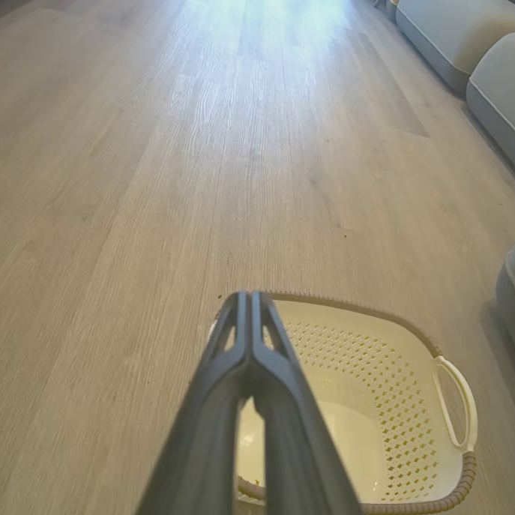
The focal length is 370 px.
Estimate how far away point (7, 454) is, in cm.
42.6
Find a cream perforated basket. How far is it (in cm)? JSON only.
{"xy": [370, 360], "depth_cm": 53.2}
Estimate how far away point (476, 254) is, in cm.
91.0
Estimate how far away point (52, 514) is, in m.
0.397
